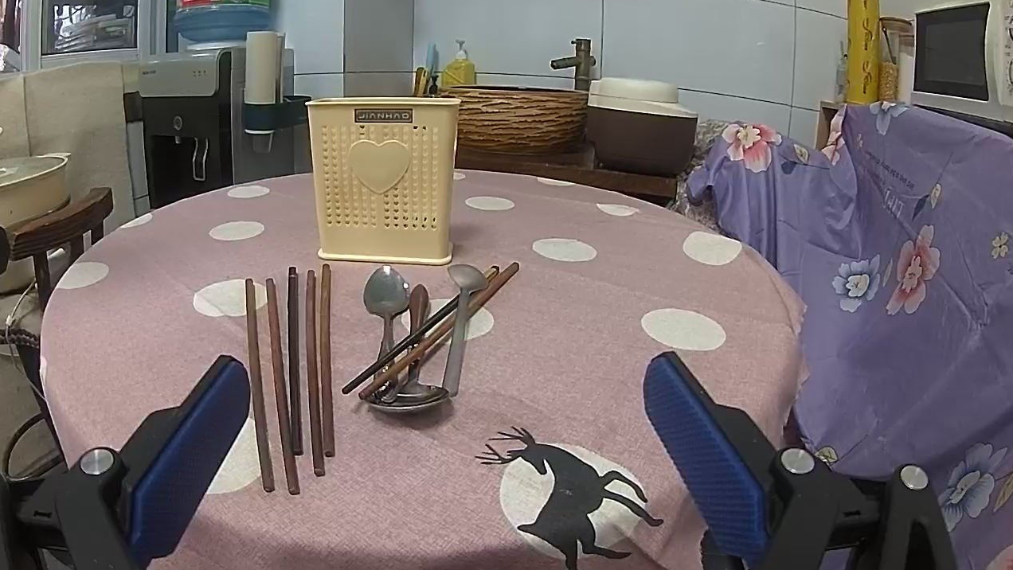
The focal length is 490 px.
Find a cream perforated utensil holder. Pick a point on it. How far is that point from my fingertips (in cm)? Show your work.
Where the fingertips would meet: at (448, 354), depth ≈ 12.9 cm
Cream perforated utensil holder: at (382, 154), depth ≈ 44.3 cm
Ahead = object depth - fingertip depth = 44.3 - 12.9 = 31.4 cm
Right of the fingertips ≈ -5.7 cm
Down from the fingertips ≈ -9.6 cm
Distance = sqrt(ahead^2 + right^2 + down^2) = sqrt(31.4^2 + (-5.7)^2 + (-9.6)^2) = 33.3 cm
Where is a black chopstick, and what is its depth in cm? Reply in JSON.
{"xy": [294, 294], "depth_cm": 39.7}
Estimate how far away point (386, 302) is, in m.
0.38
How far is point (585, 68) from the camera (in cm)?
126.5
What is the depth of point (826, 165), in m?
0.79
